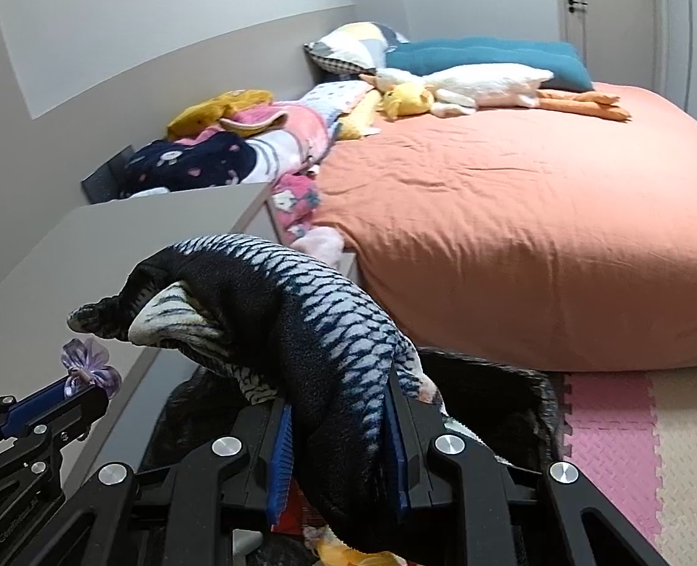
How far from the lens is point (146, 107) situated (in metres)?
0.778

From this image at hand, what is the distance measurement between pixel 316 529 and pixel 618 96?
173.0 cm

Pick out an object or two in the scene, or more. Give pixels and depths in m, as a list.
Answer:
- plush fish (290,297): 0.105 m

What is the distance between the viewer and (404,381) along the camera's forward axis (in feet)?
0.334

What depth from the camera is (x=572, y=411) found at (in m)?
0.848

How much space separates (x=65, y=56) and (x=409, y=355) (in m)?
0.888

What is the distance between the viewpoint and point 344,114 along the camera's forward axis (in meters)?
1.339

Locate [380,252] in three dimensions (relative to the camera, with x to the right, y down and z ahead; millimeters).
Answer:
(72, -68, 848)

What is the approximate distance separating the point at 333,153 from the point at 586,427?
3.715 ft

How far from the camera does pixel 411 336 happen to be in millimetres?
942

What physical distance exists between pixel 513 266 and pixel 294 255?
2.482ft

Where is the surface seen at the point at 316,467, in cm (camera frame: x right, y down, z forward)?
(-0.8, 4.9, 9.3)

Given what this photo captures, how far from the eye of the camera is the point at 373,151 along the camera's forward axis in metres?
1.158

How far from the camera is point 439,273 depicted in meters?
0.827

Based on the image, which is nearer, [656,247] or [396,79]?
[656,247]

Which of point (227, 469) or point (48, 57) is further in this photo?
point (48, 57)

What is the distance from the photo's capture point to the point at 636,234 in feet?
2.253

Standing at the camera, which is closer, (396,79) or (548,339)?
(548,339)
